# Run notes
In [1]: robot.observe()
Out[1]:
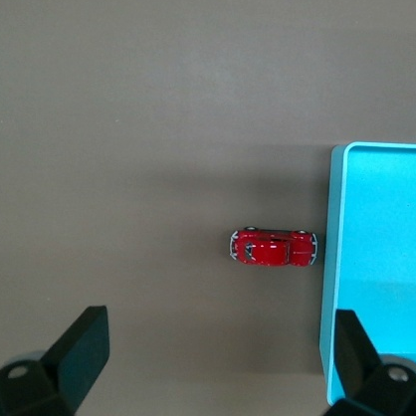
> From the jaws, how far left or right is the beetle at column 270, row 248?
right by 4.0 cm
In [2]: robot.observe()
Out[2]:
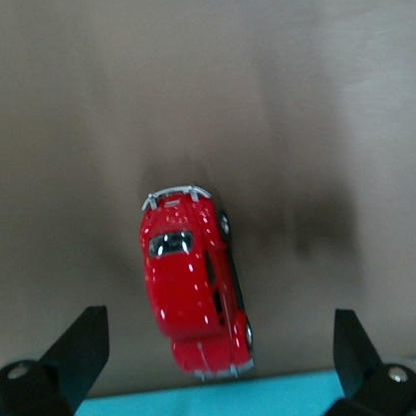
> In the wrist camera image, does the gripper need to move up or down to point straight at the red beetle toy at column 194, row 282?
up
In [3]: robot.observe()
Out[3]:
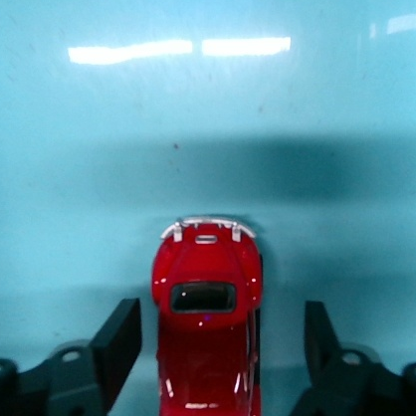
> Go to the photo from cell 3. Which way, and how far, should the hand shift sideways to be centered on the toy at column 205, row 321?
left by 0.5 cm
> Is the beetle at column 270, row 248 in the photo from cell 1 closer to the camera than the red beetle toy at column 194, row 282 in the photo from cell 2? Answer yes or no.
no
